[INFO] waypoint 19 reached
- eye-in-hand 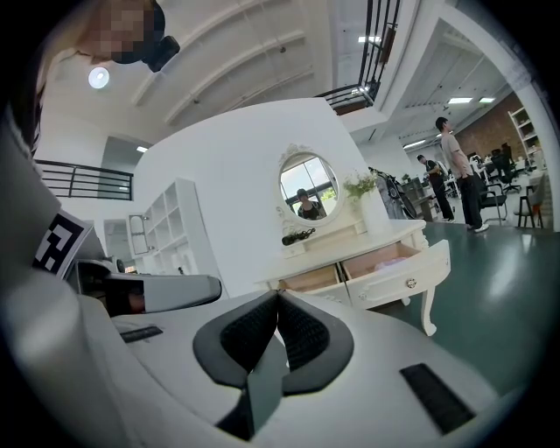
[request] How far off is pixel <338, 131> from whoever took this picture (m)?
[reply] approx. 0.922 m
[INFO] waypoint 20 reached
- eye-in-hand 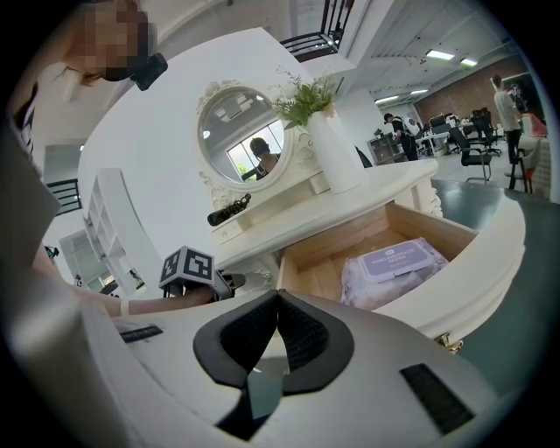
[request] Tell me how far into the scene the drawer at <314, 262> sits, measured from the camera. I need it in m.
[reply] approx. 0.351 m
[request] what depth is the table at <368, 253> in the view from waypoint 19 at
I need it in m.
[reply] approx. 0.576 m
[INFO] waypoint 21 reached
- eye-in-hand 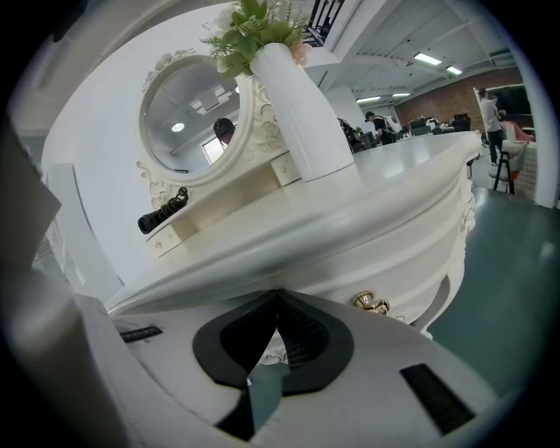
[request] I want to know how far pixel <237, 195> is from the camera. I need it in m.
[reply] approx. 0.447 m
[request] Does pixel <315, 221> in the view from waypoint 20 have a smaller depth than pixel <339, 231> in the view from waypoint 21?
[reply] nope
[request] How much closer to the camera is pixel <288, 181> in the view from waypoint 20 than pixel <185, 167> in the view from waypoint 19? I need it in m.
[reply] 0.811 m
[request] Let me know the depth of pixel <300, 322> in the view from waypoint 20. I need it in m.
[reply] approx. 0.076 m
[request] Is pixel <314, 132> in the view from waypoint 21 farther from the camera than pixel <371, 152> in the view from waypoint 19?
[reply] nope
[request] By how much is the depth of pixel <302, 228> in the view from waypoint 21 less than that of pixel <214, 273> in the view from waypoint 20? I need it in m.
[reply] 0.150 m
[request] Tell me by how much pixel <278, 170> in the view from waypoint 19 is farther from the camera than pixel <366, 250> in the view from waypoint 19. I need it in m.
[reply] approx. 0.527 m
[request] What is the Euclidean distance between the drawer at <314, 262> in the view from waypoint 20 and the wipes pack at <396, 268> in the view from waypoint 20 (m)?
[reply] approx. 0.232 m
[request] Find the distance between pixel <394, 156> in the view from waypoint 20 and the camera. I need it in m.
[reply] approx. 2.692 m
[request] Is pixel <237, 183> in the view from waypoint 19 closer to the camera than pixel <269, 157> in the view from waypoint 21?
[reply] nope
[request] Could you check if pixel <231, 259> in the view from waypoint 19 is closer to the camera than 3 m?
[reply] yep
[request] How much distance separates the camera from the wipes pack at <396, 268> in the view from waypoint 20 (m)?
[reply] approx. 0.131 m
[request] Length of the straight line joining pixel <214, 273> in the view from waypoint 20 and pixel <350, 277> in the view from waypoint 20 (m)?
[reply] approx. 0.233 m
